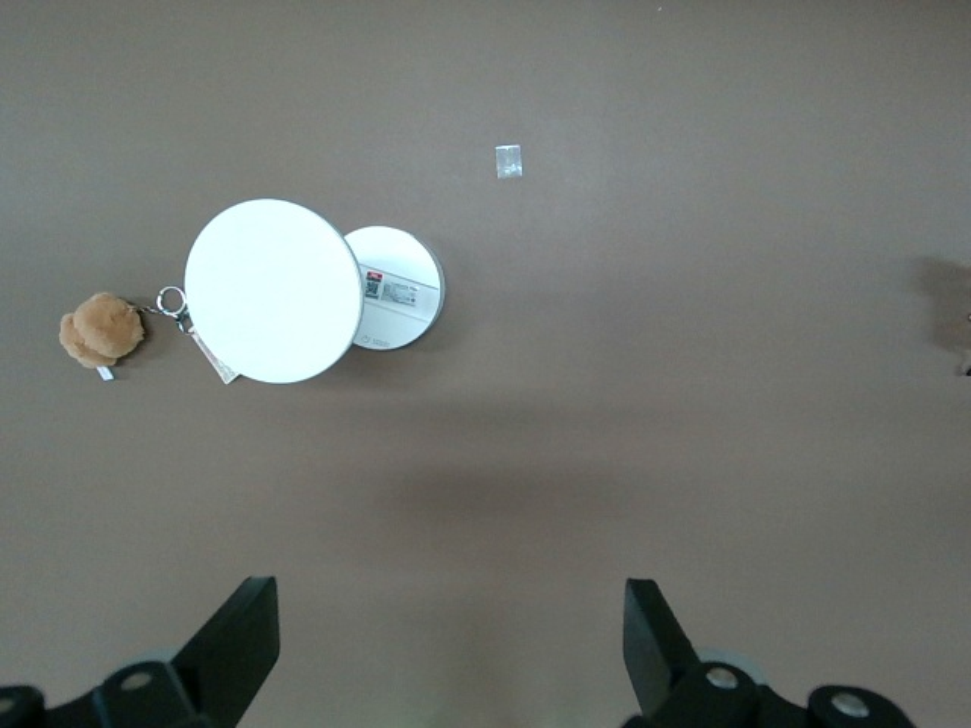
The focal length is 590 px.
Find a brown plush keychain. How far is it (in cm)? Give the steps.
Position in the image: (102, 332)
Opposite edges: (68, 354), (134, 308)
Apparent size = √((134 − 68)² + (354 − 308)²) = 80 px
Real size ≈ 7.8 cm
Depth = focal length × real size / apparent size = 590 × 7.8 / 80 = 57.5 cm
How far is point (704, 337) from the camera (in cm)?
58.7
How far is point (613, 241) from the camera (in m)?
0.57
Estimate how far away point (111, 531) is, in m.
0.65
